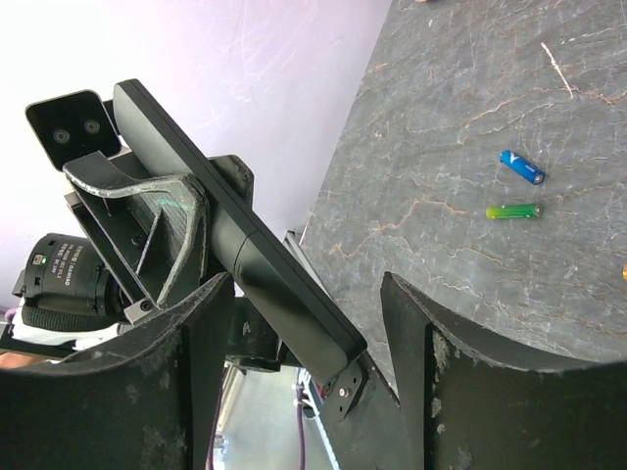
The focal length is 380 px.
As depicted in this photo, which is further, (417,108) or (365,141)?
(365,141)

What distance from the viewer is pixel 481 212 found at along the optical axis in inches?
12.83

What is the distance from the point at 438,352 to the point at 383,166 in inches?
16.82

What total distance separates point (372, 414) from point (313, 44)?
0.57 m

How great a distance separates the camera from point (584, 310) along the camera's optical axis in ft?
0.76

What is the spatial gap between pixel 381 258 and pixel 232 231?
0.33 metres

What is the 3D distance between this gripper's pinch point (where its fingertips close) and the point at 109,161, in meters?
0.14

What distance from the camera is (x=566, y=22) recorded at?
294 millimetres

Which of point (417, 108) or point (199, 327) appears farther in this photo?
point (417, 108)

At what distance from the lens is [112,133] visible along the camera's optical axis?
245 mm

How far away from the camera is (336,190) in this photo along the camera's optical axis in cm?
61.1

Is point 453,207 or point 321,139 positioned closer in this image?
point 453,207

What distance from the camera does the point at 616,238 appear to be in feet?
0.74

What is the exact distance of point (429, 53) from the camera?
0.46 m

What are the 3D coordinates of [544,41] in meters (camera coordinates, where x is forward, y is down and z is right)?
(0.309, -0.159, 0.190)

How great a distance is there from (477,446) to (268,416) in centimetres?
61.7

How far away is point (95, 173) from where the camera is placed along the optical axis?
0.20 meters

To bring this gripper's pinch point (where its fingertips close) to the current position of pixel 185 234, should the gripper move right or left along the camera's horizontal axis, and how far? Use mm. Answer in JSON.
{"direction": "left", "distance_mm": 49}

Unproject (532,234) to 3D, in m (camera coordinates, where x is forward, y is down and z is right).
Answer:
(0.276, -0.001, 0.160)

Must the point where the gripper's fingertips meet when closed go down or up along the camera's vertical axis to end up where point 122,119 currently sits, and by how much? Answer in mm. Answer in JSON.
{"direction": "up", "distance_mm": 70}

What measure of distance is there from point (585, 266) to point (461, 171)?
14.9cm

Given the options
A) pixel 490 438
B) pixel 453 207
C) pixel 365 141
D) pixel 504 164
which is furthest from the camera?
pixel 365 141

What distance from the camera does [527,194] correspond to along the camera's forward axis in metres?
0.29

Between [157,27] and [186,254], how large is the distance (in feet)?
1.83

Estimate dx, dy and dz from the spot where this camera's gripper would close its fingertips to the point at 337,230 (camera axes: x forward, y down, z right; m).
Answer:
(0.422, -0.026, 0.040)

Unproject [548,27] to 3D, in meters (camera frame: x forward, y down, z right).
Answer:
(0.309, -0.169, 0.193)

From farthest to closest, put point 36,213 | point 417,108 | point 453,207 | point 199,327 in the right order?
point 36,213
point 417,108
point 453,207
point 199,327
